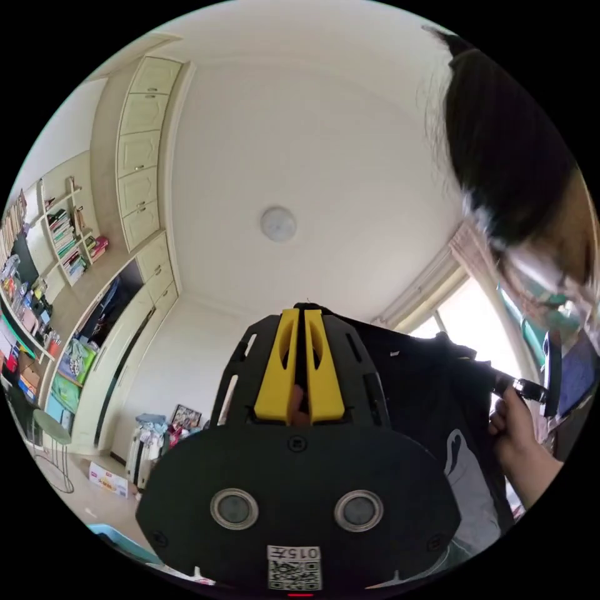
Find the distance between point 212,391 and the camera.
Point 212,391 sits about 201.5 centimetres away.
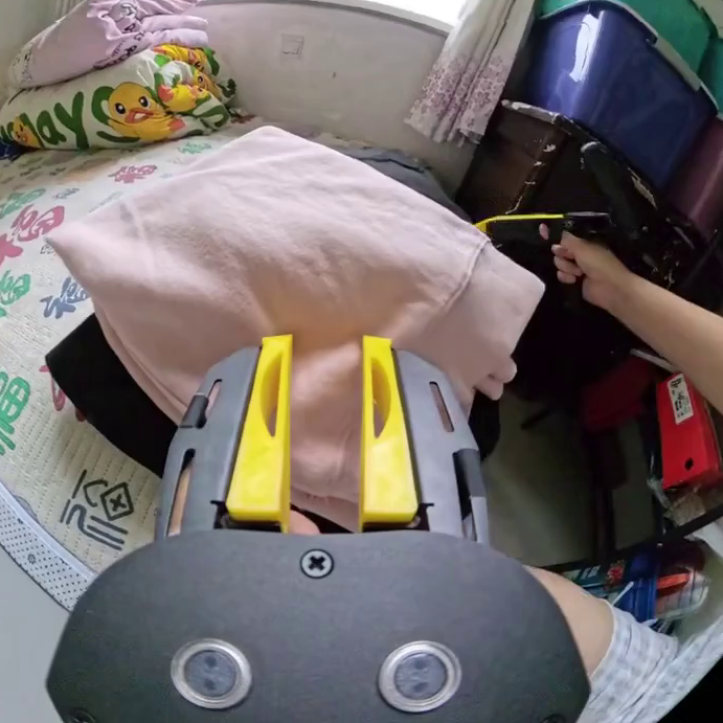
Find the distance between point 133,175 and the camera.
Point 133,175 sits about 46.6 centimetres away.
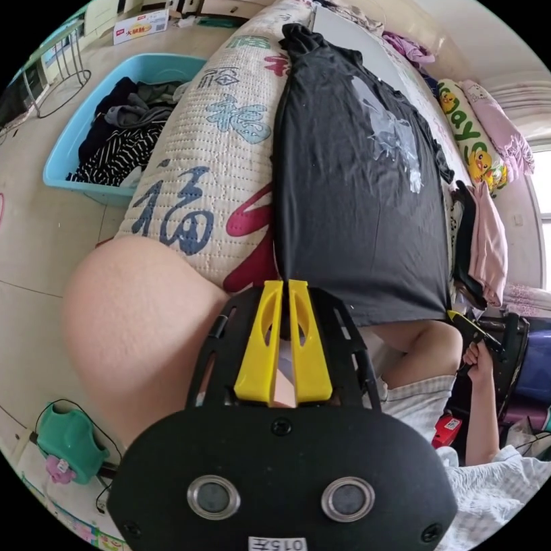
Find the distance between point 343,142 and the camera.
Point 343,142 sits about 23.9 centimetres away.
